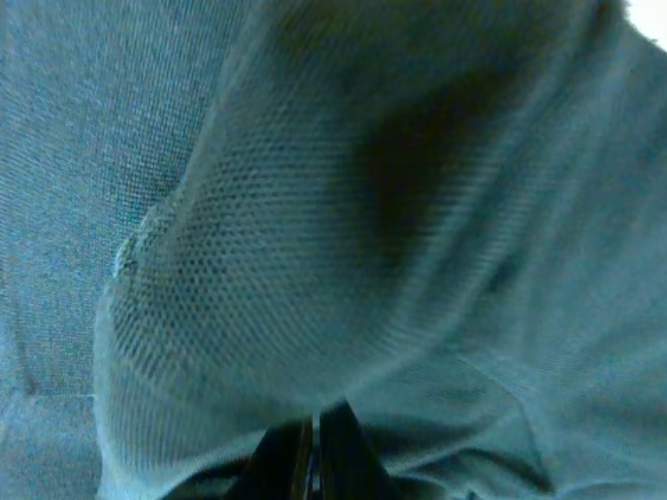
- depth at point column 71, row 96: 0.09 m.
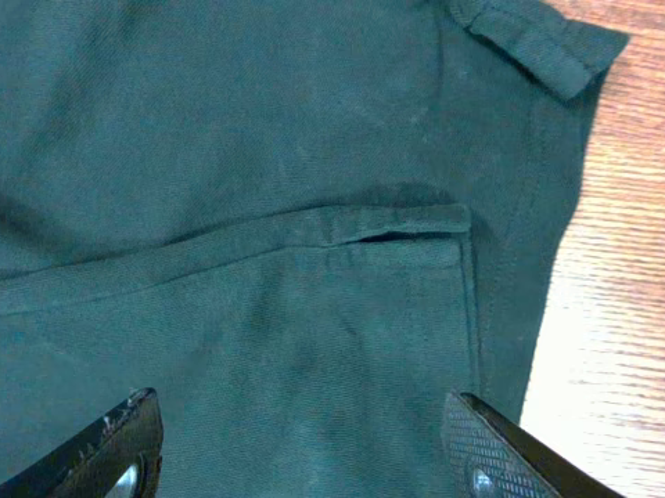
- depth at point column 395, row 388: 0.16 m.
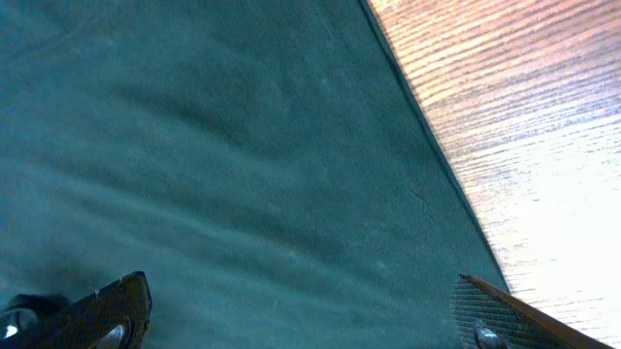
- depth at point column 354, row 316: 0.21 m.
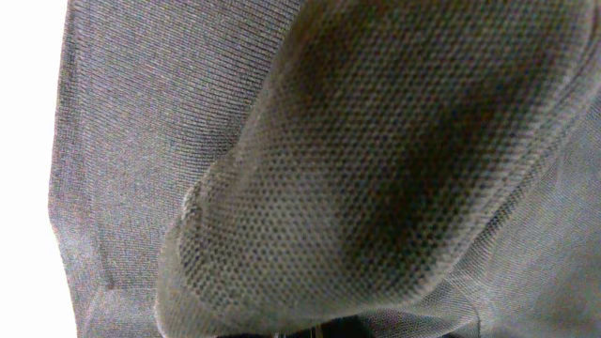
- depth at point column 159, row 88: 0.09 m.
